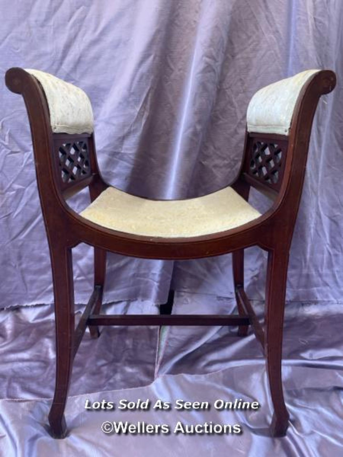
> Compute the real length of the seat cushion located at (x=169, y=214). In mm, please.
357
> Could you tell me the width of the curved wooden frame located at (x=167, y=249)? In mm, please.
633
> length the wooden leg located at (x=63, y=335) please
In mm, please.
351
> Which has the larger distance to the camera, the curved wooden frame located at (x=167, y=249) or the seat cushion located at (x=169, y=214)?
seat cushion
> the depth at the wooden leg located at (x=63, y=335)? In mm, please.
994
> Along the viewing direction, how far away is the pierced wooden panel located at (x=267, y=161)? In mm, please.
1105
